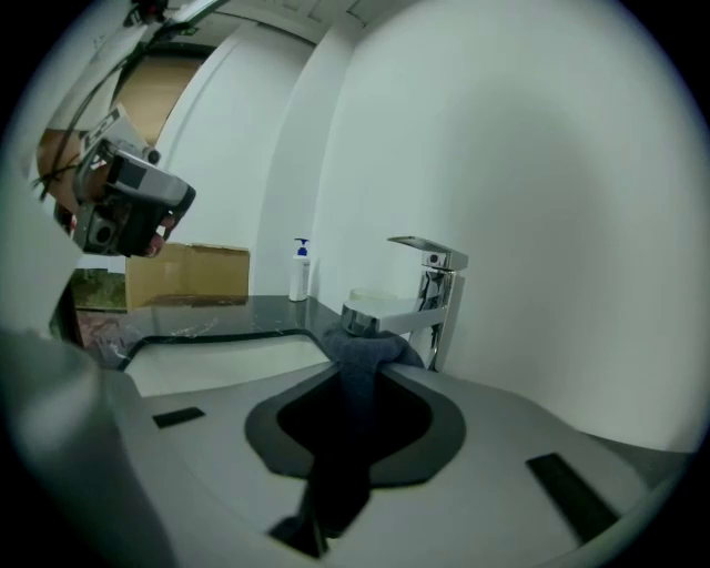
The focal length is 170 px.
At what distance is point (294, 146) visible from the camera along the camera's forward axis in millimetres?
536

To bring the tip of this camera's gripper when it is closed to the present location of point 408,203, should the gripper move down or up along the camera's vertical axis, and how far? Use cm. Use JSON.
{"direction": "up", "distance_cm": 20.4}

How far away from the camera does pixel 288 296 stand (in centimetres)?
58.3

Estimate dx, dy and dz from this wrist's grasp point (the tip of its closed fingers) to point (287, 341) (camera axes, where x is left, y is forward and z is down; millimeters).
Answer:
(128, 201, 67)

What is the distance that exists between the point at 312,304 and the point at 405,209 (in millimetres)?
390

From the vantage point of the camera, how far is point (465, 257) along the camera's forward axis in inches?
6.91

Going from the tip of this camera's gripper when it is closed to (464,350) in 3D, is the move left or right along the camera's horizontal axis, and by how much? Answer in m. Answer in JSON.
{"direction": "right", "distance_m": 0.168}

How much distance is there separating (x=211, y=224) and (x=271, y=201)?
442 mm

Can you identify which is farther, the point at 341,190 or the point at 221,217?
the point at 221,217

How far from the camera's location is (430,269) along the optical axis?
7.18 inches

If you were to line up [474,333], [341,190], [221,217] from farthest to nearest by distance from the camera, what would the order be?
[221,217], [341,190], [474,333]

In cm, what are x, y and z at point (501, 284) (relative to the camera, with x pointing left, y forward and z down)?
(-19.2, 17.9, 0.5)

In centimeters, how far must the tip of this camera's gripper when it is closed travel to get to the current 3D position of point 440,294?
12.4

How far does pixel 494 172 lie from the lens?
17.6cm

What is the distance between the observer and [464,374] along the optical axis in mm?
208

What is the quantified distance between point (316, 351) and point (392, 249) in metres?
0.250

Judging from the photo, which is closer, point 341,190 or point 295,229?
point 341,190

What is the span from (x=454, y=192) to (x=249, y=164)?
99.5 centimetres

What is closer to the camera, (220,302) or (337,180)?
(220,302)

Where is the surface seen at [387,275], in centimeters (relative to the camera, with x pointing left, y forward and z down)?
(-6.6, 34.4, -1.0)

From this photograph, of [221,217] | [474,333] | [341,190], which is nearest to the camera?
[474,333]

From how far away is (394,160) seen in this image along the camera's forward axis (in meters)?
0.330

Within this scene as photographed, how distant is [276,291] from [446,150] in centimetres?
64.2

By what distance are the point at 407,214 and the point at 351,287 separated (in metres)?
0.230

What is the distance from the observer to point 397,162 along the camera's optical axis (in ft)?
1.059

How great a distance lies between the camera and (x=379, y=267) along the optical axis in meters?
0.364

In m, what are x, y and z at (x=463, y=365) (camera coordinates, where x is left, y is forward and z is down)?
(-0.162, 0.211, 0.128)
